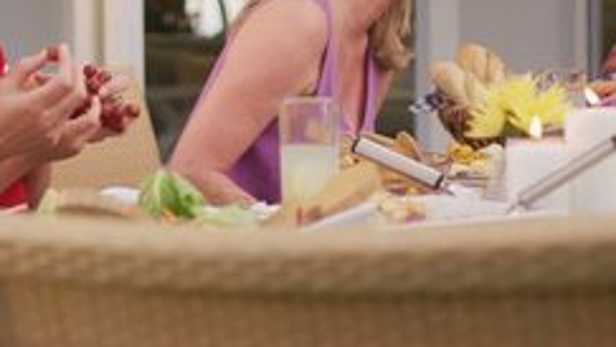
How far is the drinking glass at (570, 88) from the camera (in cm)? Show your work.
Edge pixels: (540, 80), (589, 80)
Physical size ~ 8.8 cm
Size in pixels = 589 - 540 = 49 px
Focal length ~ 2010 px
Depth = focal length * physical size / size in pixels = 2010 * 8.8 / 49 = 361.0 cm
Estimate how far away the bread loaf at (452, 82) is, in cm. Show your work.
Edge pixels: (455, 61), (455, 102)
Physical size ~ 7.0 cm
Size in pixels = 102 - 61 = 41 px
Depth = focal length * physical size / size in pixels = 2010 * 7.0 / 41 = 343.2 cm
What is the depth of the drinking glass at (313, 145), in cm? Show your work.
Edge pixels: (302, 96), (304, 204)
Physical size ~ 13.0 cm
Size in pixels = sqrt((304 - 302)**2 + (204 - 96)**2) = 108 px
Depth = focal length * physical size / size in pixels = 2010 * 13.0 / 108 = 241.9 cm
